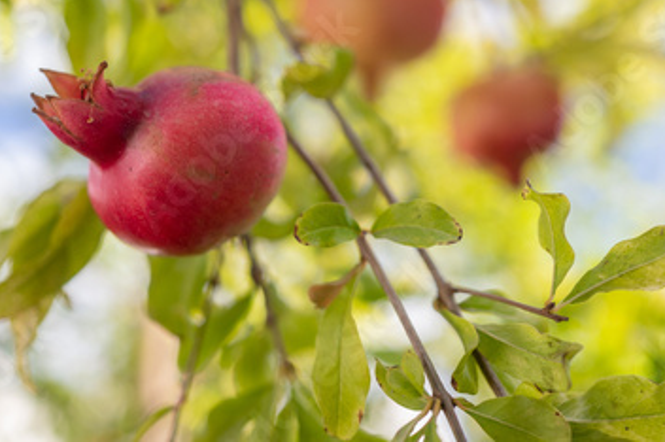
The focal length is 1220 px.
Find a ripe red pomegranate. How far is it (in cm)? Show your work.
Position in the image: (170, 153)
Endpoints: (34, 108), (276, 187)
Apparent size = √((276 - 34)² + (187 - 108)²) = 255 px
True size ≈ 9.2 cm
Distance from the camera = focal length · true size / apparent size = 1220 · 9.2 / 255 = 44.0 cm
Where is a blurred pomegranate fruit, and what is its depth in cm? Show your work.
Position in the image: (375, 10)
Endpoints: (301, 6), (444, 14)
Apparent size = √((444 - 301)² + (14 - 6)²) = 143 px
True size ≈ 9.5 cm
Distance from the camera = focal length · true size / apparent size = 1220 · 9.5 / 143 = 81.0 cm
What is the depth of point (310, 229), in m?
0.442
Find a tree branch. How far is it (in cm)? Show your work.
Position in the image: (269, 308)
Endpoints: (246, 235), (291, 378)
Apparent size = √((291 - 246)² + (378 - 235)²) = 150 px
True size ≈ 6.4 cm
Distance from the camera = focal length · true size / apparent size = 1220 · 6.4 / 150 = 52.1 cm
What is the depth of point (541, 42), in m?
0.914
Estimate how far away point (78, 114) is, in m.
0.441
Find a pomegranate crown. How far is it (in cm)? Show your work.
Position in the image: (89, 114)
Endpoints: (33, 95), (131, 133)
Apparent size = √((131 - 33)² + (133 - 95)²) = 105 px
True size ≈ 3.8 cm
Distance from the camera = focal length · true size / apparent size = 1220 · 3.8 / 105 = 44.2 cm
